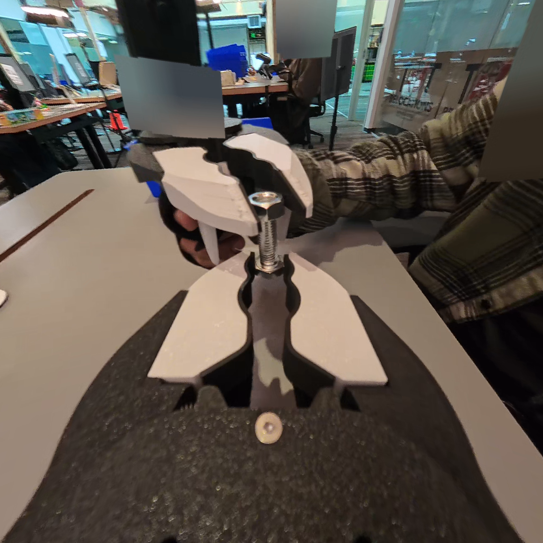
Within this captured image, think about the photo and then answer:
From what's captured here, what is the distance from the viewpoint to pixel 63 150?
262.9cm

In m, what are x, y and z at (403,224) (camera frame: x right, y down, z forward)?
(0.262, -0.093, 0.452)

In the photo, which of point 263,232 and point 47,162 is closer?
point 263,232

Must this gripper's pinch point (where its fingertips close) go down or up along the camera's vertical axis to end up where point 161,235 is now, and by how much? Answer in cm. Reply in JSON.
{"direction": "up", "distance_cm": 5.1}

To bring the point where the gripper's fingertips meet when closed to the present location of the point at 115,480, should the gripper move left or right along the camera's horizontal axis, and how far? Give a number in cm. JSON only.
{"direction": "left", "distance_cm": 2.8}

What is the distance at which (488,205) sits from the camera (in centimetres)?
25.0

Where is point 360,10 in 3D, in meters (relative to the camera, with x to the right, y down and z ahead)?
(1.447, -4.254, 3.719)

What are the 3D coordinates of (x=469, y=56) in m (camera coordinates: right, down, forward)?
(1.996, -2.161, 2.292)

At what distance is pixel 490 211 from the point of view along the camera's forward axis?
249 mm

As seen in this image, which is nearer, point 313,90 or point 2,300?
point 2,300

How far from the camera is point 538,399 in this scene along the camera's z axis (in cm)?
19.1

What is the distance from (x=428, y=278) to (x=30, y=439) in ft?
1.520

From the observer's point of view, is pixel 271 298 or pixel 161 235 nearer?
pixel 271 298

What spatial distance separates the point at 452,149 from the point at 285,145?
0.935 ft

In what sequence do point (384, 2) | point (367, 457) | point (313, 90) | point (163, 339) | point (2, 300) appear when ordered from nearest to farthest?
point (367, 457) < point (163, 339) < point (2, 300) < point (313, 90) < point (384, 2)

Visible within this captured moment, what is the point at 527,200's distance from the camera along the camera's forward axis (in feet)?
0.724

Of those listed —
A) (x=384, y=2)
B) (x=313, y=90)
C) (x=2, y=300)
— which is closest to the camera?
(x=2, y=300)

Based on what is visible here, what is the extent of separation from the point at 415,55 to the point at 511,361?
4244mm

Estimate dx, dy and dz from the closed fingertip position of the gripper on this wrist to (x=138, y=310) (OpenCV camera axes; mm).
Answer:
(-154, 55, 120)

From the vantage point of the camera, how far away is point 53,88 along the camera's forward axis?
10.809 ft

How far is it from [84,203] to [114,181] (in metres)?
0.121

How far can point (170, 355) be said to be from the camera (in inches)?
2.69

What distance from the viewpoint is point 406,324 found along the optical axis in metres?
0.234

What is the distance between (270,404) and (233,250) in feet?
0.427

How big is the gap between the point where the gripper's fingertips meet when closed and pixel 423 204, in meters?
0.308

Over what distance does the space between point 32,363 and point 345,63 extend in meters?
1.946

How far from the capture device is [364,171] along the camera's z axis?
29.9 centimetres
